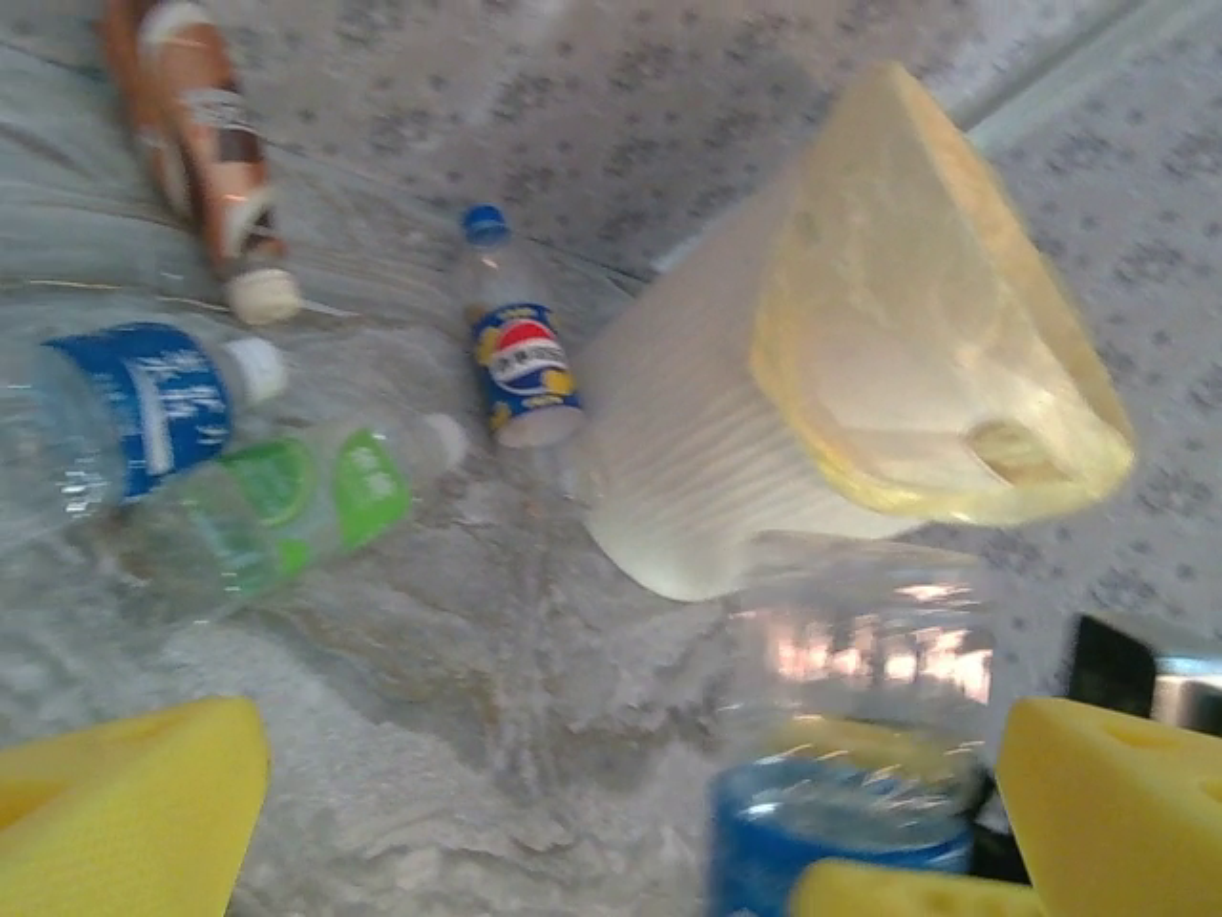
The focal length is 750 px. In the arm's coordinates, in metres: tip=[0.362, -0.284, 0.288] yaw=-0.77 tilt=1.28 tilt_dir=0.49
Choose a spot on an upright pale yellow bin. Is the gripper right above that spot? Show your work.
Upright pale yellow bin: at (707, 478)
Where the gripper would land: below the picture
Gap right in the picture ≈ 0.214 m
Gap up in the picture ≈ 0.248 m
Picture right, in the arm's axes = (cos(yaw), sin(yaw)) = (cos(-0.77), sin(-0.77)) = (0.718, -0.696)
Picture up, in the arm's axes = (-sin(yaw), cos(yaw)) = (0.696, 0.718)
Move = gap right · picture right + gap up · picture up = 0.214 · (0.718, -0.696) + 0.248 · (0.696, 0.718) = (0.326, 0.029) m
Goal = tip + move = (0.362, -0.284) + (0.326, 0.029) = (0.688, -0.255) m
Length of the move = √(0.326² + 0.029²) = 0.327 m
Lined up (within 0.02 m)? 0.327 ≥ 0.02, so no
